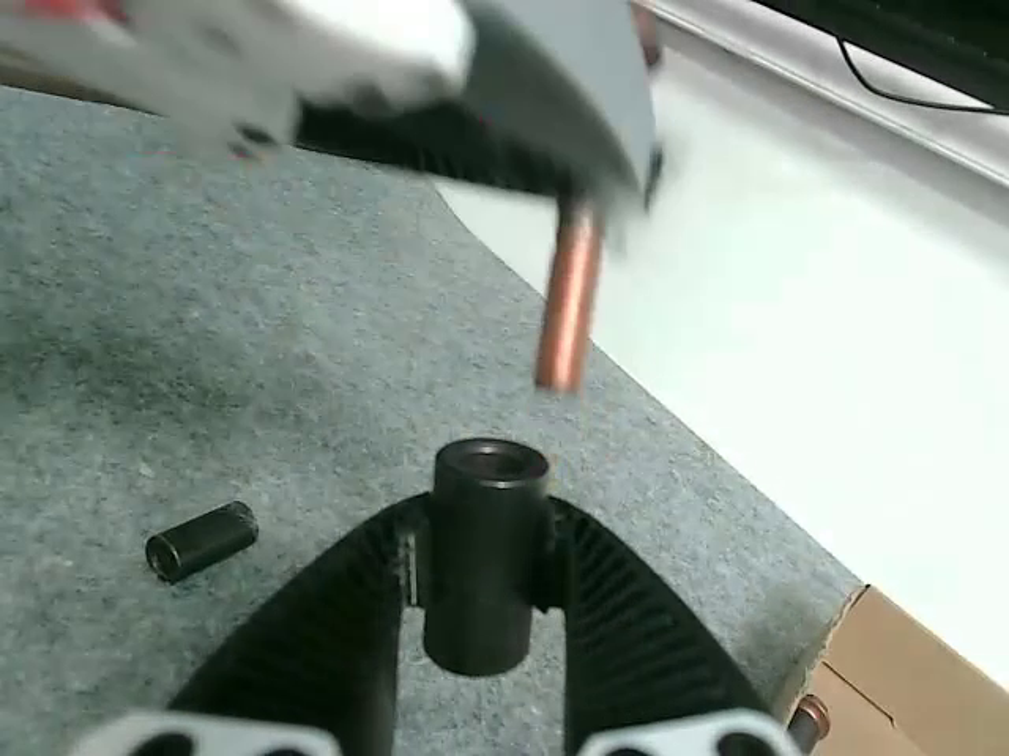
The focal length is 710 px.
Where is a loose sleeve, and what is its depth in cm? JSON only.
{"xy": [199, 541], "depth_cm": 24.7}
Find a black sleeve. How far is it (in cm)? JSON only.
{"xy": [486, 558], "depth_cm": 11.3}
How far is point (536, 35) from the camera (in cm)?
8.3
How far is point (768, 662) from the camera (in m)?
0.35
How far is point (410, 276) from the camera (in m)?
0.53
